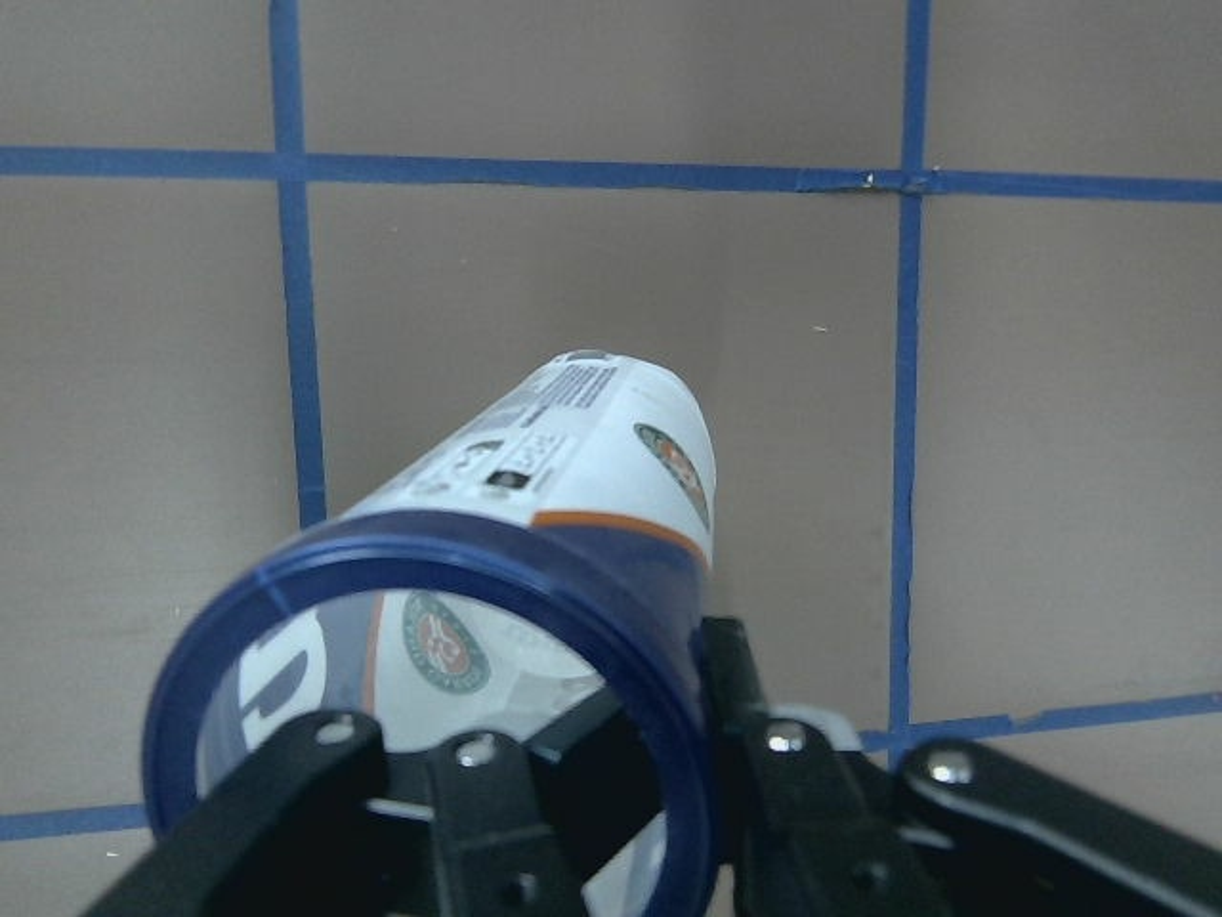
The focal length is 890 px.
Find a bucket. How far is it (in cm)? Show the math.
Position in the image: (524, 572)
Edge pixels: (184, 634), (697, 634)
Size in the image = 697 - 184 = 513 px
Real size ≈ 8.1 cm
Distance = focal length · real size / size in the image = 890 · 8.1 / 513 = 14.1 cm
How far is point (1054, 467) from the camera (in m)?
0.40
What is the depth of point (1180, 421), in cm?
40.6
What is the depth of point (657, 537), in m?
0.17
